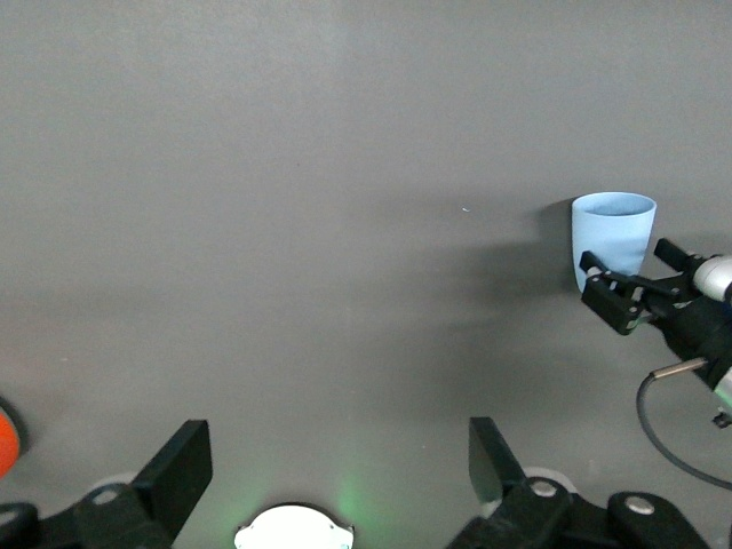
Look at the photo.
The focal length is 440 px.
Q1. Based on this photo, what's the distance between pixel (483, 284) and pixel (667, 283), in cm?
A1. 19.0 centimetres.

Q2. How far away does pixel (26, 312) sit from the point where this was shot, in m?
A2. 0.552 metres.

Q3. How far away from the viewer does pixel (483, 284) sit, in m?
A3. 0.540 metres.

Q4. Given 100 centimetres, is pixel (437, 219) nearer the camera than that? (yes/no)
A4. Yes.

